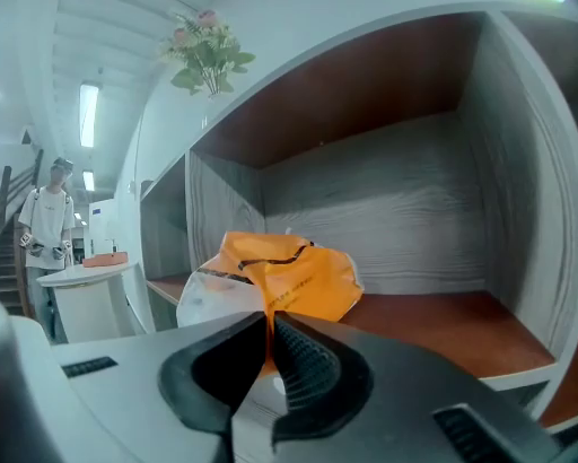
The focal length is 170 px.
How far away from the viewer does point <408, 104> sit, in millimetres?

131 mm

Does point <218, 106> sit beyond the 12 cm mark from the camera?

yes

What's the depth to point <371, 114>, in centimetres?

15.4 cm

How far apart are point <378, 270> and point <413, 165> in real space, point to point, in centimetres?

12.8 cm

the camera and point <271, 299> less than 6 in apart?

yes

